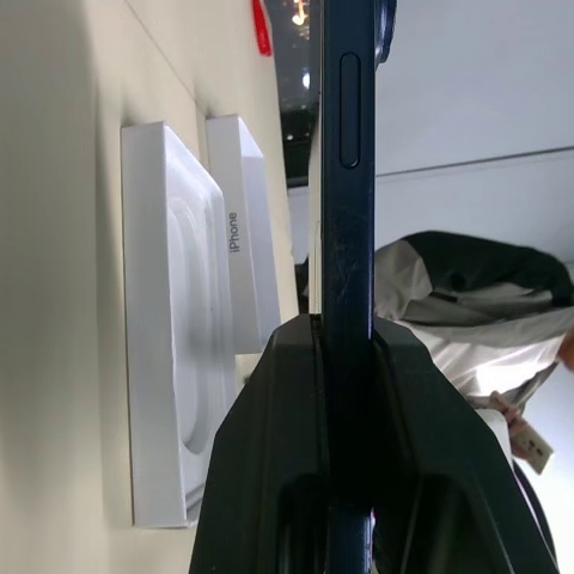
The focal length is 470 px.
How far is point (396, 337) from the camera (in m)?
0.080
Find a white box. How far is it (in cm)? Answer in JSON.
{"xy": [191, 251], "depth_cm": 28.7}
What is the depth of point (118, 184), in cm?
20.5
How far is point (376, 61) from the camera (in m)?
0.087
